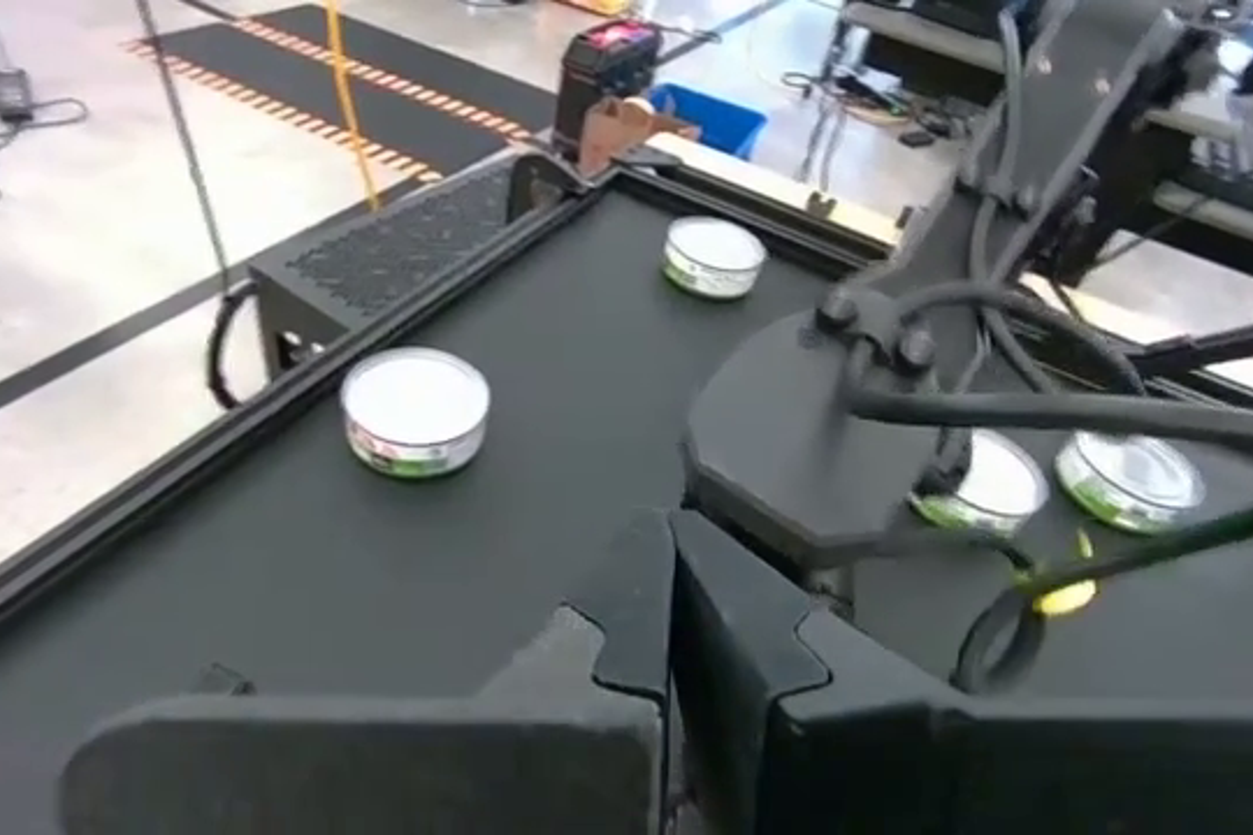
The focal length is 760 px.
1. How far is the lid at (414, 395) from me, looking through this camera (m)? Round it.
0.46
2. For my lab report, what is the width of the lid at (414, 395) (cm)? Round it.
9
